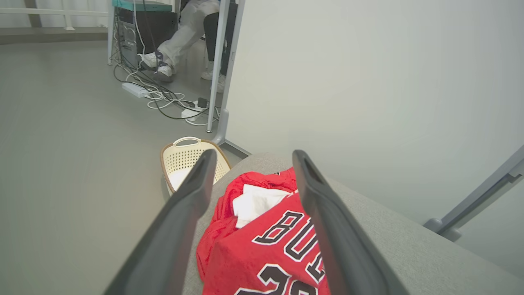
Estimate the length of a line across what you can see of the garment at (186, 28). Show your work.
Actual span ≈ 16.8 cm
Opposite edges: (179, 23), (200, 37)
Span in the image = √((200 − 179)² + (37 − 23)²) = 25 px
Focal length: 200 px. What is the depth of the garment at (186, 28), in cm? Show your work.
Distance from the camera = focal length × actual span / span in the image = 200 × 16.8 / 25 = 134.4 cm
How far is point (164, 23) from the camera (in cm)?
144.5
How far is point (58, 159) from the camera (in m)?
0.80
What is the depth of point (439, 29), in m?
0.51
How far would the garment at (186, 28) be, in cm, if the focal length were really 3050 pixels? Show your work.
Distance from the camera = focal length × actual span / span in the image = 3050 × 16.8 / 25 = 2049.6 cm
